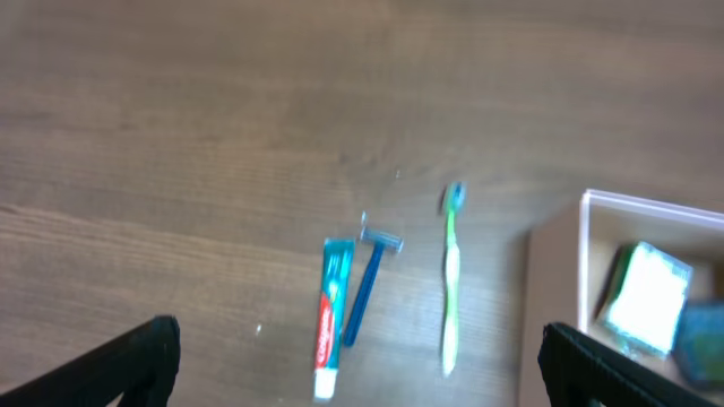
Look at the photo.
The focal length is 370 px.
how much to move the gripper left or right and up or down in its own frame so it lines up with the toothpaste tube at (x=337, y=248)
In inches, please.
The alignment correction needed for the toothpaste tube at (x=337, y=248) in the gripper's own frame is 1.1 in to the left and 5.3 in down.
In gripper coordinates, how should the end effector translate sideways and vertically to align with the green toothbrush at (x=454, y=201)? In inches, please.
It's 3.8 in to the right and 3.8 in down.
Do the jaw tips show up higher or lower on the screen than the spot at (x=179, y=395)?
The jaw tips are higher in the photo.
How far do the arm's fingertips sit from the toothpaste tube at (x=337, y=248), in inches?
The gap is 11.1 in.
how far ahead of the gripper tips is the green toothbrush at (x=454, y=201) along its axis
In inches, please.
It's 11.1 in.
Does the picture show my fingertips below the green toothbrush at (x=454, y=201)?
Yes.
